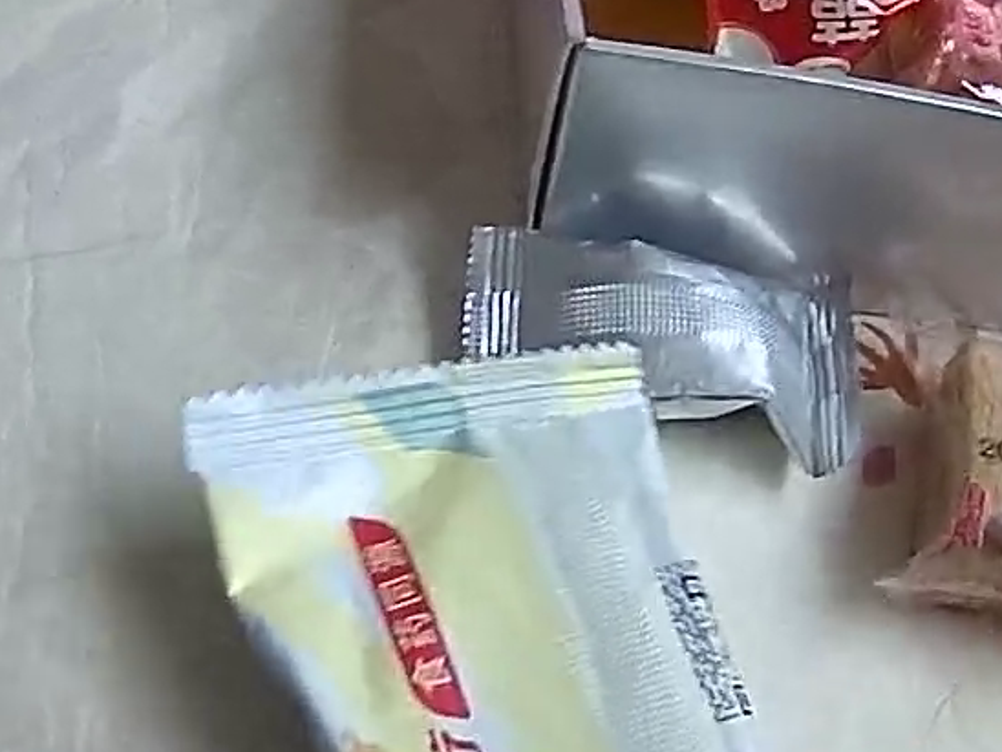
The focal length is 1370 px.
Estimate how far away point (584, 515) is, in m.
0.16
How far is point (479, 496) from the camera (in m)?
0.16
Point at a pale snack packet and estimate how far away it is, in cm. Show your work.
Location: (500, 698)
Edge pixels: (323, 748), (721, 636)
Apparent size = sqrt((721 - 323)**2 + (748 - 636)**2) = 413 px
Actual size ~ 4.6 cm
Depth = focal length * actual size / apparent size = 1370 * 4.6 / 413 = 15.3 cm
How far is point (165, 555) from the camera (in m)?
0.18
